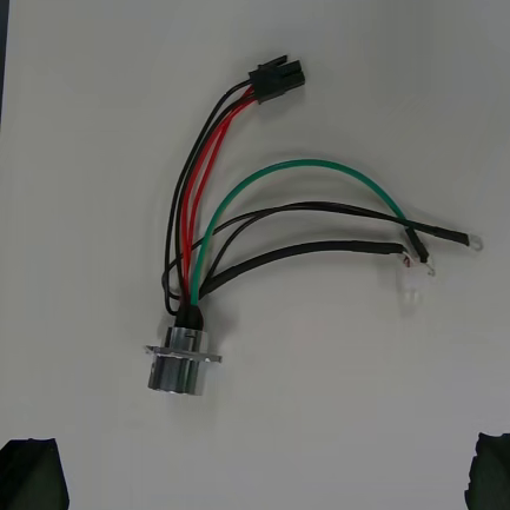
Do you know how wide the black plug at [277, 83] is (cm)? 1.7
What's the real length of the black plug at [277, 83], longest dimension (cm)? 2.5
